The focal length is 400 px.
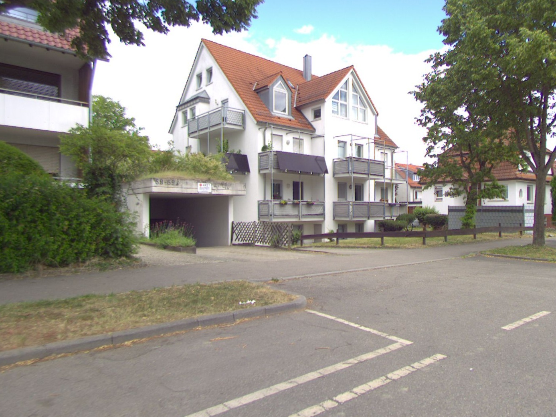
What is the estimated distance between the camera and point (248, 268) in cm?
923

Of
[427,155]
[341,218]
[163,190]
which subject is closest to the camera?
[163,190]

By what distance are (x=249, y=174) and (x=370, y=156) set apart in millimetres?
9311

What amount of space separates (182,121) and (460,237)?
21201mm

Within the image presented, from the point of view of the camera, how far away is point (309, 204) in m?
24.5

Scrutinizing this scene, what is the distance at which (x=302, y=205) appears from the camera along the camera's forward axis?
79.1 feet

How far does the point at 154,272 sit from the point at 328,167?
61.0 feet

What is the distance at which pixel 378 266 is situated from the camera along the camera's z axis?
10.3 m

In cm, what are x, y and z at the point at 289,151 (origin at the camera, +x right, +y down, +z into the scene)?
(69, -319, 2327)

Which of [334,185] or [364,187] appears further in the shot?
[364,187]

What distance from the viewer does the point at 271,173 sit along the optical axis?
2425 centimetres

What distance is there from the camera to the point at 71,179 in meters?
9.03

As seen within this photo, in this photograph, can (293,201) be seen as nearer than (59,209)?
No

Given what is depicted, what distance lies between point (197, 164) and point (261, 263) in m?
8.47

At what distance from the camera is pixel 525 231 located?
2175 centimetres

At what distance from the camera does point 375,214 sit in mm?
25981

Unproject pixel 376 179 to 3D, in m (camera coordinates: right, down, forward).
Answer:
(7.45, -2.08, 29.41)

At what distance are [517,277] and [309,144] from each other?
1867cm

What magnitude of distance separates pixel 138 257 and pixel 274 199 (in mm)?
12632

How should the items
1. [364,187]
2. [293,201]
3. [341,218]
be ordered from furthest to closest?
[364,187] → [341,218] → [293,201]

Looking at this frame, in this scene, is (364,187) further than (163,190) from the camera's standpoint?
Yes

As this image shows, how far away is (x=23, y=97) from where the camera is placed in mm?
14317

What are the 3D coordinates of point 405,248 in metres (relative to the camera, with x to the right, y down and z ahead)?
(4.73, 1.42, 14.34)
